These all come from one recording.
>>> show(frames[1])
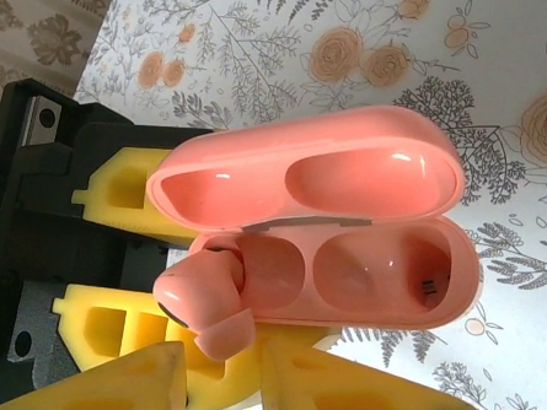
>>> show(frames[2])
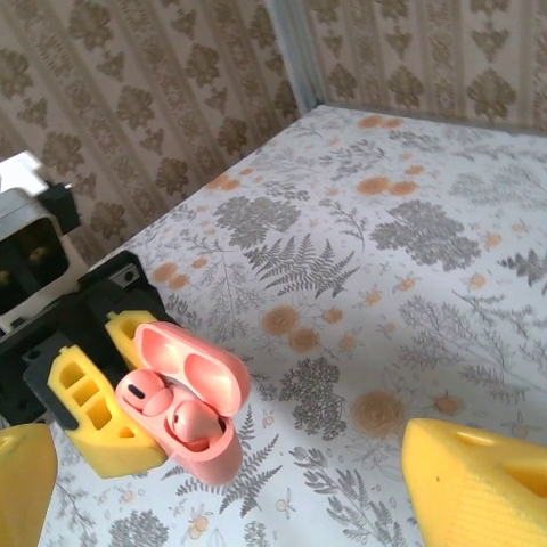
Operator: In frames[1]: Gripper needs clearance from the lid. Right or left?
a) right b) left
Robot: b) left
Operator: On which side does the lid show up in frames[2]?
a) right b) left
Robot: b) left
